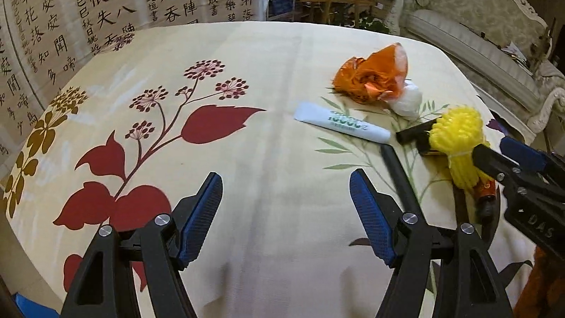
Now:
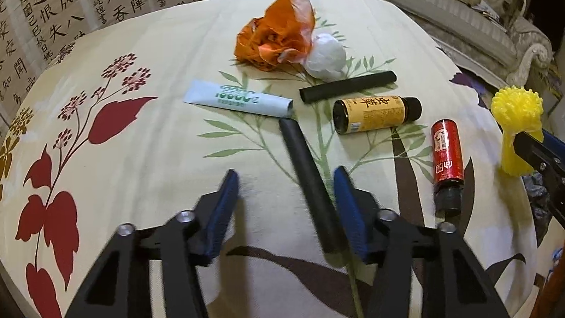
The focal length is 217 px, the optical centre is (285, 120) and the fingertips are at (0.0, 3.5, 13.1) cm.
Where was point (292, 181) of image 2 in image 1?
[393, 191]
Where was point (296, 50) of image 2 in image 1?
[393, 92]
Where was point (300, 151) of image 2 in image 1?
[398, 170]
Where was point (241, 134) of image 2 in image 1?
[351, 153]
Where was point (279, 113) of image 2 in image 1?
[383, 140]
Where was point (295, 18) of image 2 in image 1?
[394, 66]
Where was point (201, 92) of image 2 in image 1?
[311, 113]
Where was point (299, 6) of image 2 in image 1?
[399, 58]
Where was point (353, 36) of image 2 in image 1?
[417, 80]
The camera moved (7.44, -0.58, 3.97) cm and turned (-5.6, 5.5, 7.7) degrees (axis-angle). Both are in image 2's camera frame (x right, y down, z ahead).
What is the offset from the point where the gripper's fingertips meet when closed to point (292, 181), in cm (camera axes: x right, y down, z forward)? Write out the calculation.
Same point in image 1: (393, 191)
Lens distortion: too large to triangulate
Depth by eye ≈ 13.0 cm
Right of the camera = (x - centre x) · depth / focal length = (292 - 285) · 13.0 / 217 = 0.4 cm
Down from the camera = (y - centre y) · depth / focal length = (181 - 120) · 13.0 / 217 = 3.7 cm
From the fingertips = (right, down, depth) - fingertips = (0.4, 3.7, 13.0) - (0.0, 3.5, 13.1) = (0.4, 0.2, -0.1) cm
Would the fingertips close on that exact spot? yes
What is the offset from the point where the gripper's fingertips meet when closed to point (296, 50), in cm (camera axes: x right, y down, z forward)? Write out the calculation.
Same point in image 1: (393, 92)
Lens distortion: too large to triangulate
Depth by eye ≈ 16.6 cm
Right of the camera ≈ 0.9 cm
Down from the camera ≈ -5.5 cm
From the fingertips = (right, down, depth) - fingertips = (0.9, -5.5, 16.6) - (0.0, 3.5, 13.1) = (0.9, -9.0, 3.5) cm
Would the fingertips close on that exact spot? no
